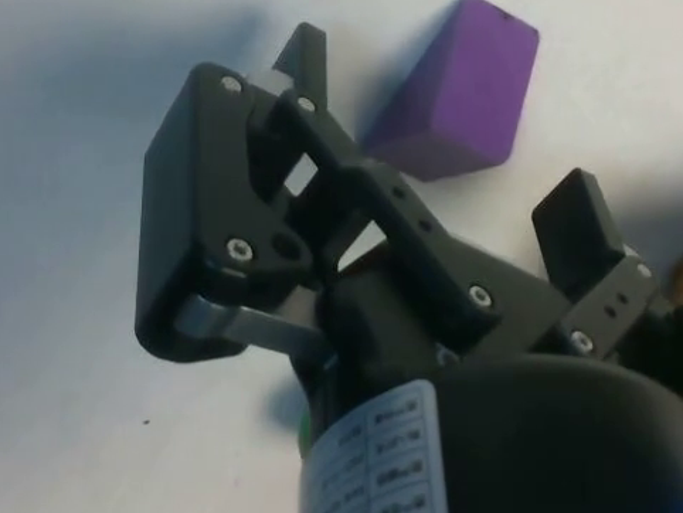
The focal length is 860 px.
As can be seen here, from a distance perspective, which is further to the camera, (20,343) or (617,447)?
(20,343)

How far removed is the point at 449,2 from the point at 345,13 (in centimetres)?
2.9

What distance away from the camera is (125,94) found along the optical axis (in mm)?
238

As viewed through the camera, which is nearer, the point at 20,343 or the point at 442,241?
the point at 442,241

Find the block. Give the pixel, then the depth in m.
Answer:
[456,91], 0.231 m

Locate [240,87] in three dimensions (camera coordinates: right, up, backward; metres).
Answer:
(-0.021, 0.035, -0.176)

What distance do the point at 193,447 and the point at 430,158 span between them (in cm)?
16.3

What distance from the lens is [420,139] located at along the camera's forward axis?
235 mm

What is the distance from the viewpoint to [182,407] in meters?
0.325

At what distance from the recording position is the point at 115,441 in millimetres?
331

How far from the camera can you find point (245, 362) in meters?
0.316

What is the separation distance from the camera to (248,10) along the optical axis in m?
0.229

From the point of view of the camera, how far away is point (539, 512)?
103 mm

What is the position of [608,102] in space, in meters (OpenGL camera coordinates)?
(0.082, 0.047, -0.269)

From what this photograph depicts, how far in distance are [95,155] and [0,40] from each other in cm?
4.1

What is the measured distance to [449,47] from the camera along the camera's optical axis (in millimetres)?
233
